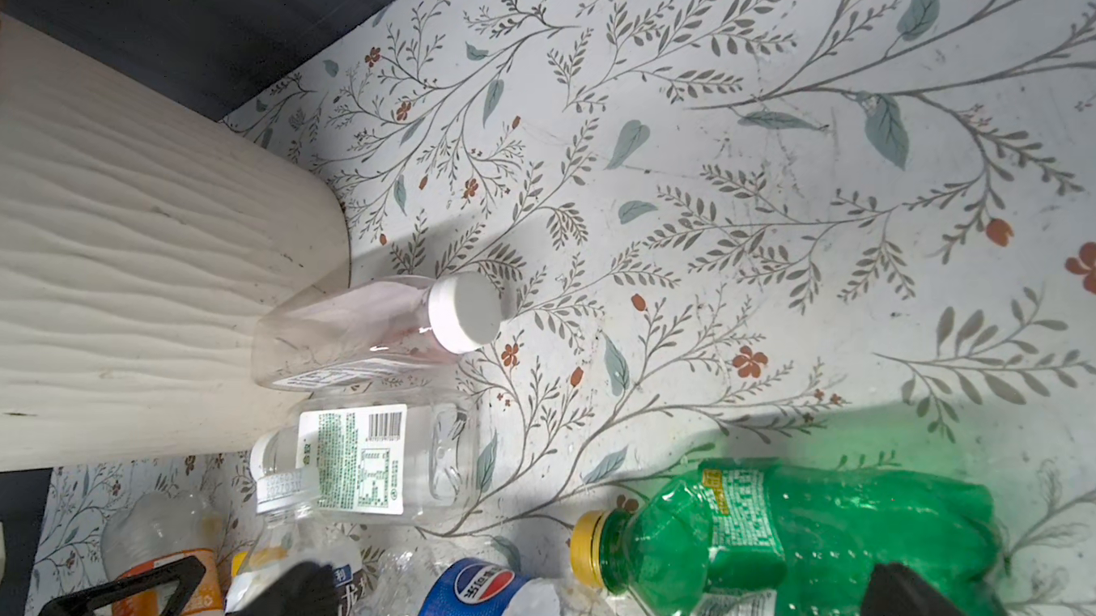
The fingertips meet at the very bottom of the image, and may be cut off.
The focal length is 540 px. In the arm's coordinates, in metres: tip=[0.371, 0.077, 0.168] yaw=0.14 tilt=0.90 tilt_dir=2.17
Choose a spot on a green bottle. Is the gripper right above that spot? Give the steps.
Green bottle: pixel (819, 549)
Where the gripper would land: (771, 536)
Error right in the picture ≈ 0.016 m
Error up in the picture ≈ -0.002 m
Picture right, in the arm's axes = (cos(yaw), sin(yaw)) = (cos(0.14), sin(0.14)) = (0.990, 0.140)
Picture up, in the arm's axes = (-sin(yaw), cos(yaw)) = (-0.140, 0.990)
Move = error right × picture right + error up × picture up = 0.016 × (0.990, 0.140) + (-0.002) × (-0.140, 0.990) = (0.016, 0.000) m
Goal = tip + move = (0.371, 0.077) + (0.016, 0.000) = (0.387, 0.077) m
Length of the move = √(0.016² + 0.000²) = 0.016 m
Lined up (within 0.02 m)? 0.016 < 0.02, so yes
